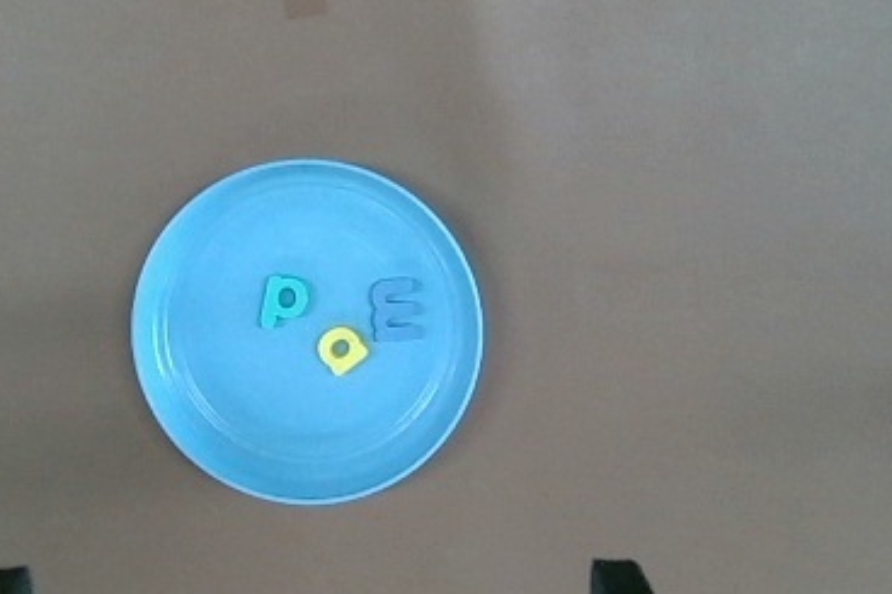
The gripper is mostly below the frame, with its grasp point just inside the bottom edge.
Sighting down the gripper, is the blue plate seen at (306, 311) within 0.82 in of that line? Nope.
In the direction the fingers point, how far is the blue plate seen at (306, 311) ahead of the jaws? 381 mm.
